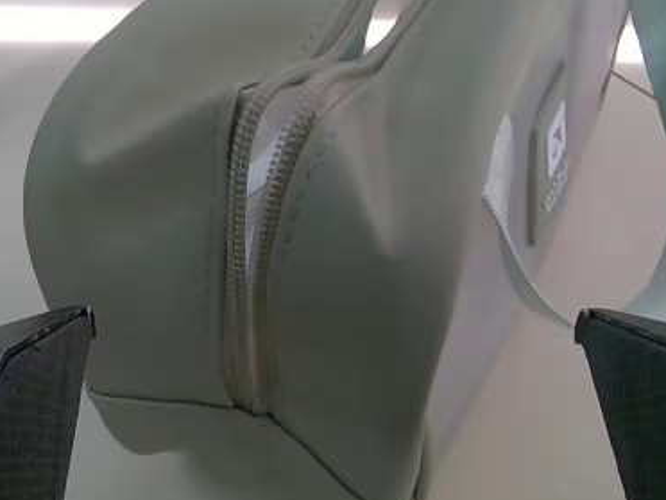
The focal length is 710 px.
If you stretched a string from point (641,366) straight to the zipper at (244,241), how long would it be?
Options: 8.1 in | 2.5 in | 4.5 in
2.5 in
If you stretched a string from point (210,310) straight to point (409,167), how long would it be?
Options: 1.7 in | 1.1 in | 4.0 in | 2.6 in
1.7 in
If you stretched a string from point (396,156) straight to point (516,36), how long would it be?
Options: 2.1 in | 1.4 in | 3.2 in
1.4 in
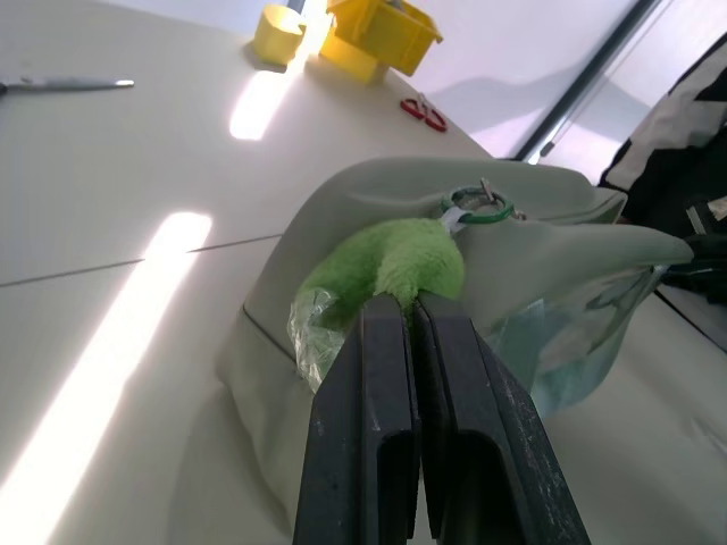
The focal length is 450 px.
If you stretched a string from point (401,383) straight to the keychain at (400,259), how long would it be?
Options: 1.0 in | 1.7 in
1.7 in
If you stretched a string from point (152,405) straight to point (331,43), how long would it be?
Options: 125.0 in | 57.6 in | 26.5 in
26.5 in
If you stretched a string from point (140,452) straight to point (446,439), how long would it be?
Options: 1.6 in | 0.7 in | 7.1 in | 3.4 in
7.1 in
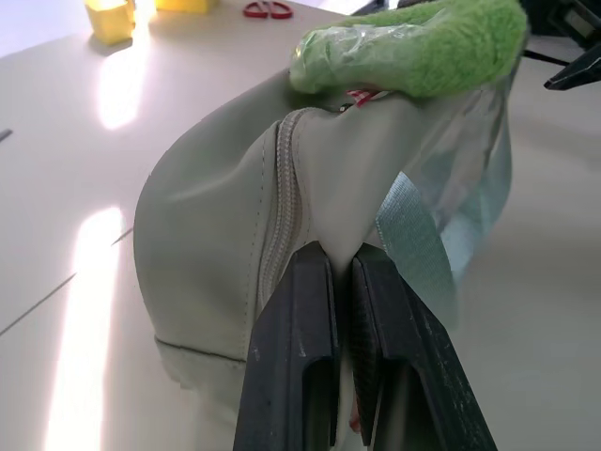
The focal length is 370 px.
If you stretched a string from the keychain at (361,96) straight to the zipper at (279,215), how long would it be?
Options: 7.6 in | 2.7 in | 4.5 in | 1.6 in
1.6 in
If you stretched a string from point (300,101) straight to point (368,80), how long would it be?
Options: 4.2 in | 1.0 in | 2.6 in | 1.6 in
1.6 in
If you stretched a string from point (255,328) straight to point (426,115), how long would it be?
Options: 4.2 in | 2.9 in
2.9 in
